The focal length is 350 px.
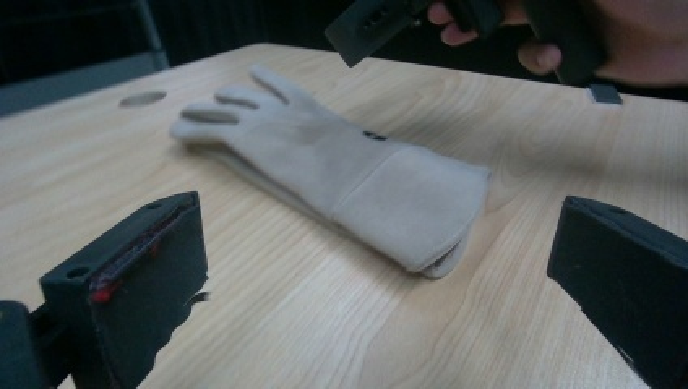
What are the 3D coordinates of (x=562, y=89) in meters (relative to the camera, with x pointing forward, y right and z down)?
(0.347, 0.216, -0.104)

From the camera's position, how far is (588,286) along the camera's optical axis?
0.257ft

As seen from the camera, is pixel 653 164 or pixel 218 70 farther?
pixel 218 70

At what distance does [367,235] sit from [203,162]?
0.518 feet

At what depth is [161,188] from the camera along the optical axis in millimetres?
243

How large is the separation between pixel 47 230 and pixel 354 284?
192 millimetres

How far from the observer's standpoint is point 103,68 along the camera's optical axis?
113.2 centimetres

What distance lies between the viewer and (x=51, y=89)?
104.4cm

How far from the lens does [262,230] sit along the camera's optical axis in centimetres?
20.1

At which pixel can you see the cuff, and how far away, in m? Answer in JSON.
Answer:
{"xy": [417, 205], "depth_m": 0.181}

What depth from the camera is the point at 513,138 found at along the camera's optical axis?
0.892 feet

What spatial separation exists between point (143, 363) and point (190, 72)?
49.4 cm

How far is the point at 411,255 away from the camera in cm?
16.5

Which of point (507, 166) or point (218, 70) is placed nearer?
point (507, 166)

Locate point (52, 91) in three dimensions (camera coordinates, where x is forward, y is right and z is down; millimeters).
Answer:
(1045, -872, -310)

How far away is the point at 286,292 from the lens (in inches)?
6.47

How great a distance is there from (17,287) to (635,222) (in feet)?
0.825

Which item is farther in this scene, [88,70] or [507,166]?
[88,70]
